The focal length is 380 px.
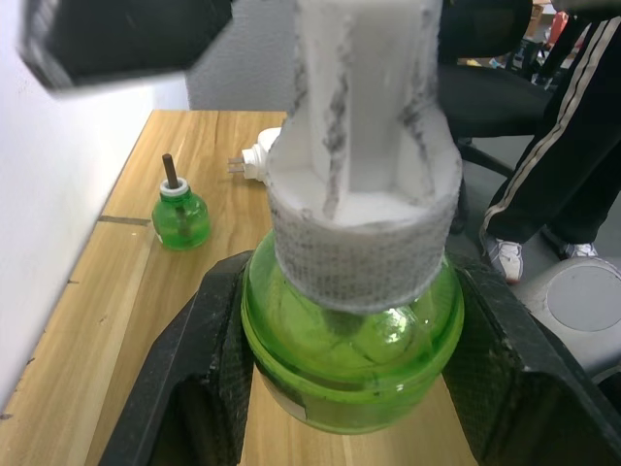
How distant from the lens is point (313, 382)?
6.2 cm

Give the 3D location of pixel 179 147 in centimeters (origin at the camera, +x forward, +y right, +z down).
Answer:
(44.9, -15.0, -9.5)

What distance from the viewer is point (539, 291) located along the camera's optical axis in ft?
1.044

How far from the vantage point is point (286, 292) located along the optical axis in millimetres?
63

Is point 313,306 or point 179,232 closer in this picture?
point 313,306

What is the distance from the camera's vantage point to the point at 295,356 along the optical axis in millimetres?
63

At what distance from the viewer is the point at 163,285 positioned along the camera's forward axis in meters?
0.310

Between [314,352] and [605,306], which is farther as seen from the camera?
[605,306]

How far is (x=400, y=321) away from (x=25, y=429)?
0.269 m

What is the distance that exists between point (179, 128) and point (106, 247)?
7.73 inches

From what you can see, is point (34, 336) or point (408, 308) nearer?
point (408, 308)

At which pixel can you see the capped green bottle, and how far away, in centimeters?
[351, 335], 6.1 centimeters

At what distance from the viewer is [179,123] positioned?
0.487m

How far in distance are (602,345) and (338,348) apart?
312 mm

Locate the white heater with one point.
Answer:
[260,160]

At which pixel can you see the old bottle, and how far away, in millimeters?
(181, 216), 305 millimeters

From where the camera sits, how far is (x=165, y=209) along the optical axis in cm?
30.4

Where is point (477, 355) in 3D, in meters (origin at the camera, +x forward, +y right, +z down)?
(0.066, 0.029, 0.022)

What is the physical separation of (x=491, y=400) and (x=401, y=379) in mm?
16

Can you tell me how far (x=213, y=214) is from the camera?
1.218 ft
